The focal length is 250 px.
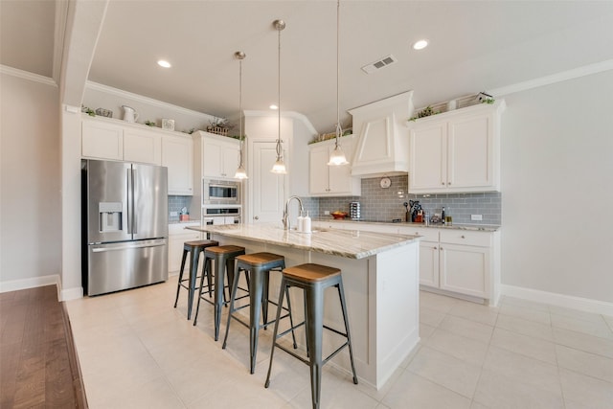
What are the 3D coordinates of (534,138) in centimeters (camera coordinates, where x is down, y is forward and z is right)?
(-82, 311, 283)

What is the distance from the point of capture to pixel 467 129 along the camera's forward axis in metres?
3.27

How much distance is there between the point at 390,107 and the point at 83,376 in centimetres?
455

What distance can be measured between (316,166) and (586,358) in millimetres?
4155

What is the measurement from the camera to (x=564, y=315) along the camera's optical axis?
2.73 m

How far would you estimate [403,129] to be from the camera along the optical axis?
3863 mm

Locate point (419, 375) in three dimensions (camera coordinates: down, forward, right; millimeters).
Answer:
(1229, 1799, 807)

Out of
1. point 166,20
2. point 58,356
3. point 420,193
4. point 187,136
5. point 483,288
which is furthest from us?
point 187,136

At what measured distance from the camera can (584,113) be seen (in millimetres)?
2832

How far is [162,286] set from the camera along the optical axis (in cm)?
366

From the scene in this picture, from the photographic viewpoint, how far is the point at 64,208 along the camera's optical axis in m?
3.14

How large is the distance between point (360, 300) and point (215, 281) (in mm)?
1392

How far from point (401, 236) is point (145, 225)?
346cm

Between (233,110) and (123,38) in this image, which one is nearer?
(123,38)

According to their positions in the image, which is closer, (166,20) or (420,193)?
(166,20)

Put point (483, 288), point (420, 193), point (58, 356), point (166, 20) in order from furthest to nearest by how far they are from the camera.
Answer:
point (420, 193), point (483, 288), point (166, 20), point (58, 356)

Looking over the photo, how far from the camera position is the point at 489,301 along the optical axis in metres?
2.98

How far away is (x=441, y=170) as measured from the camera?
349 cm

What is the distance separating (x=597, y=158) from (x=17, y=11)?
6.23 m

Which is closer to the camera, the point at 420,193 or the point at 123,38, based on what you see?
the point at 123,38

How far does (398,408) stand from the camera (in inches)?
59.4

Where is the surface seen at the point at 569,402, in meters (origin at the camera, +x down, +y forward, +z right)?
(1.23, 1.55, 1.63)

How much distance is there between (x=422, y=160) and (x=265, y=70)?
255cm
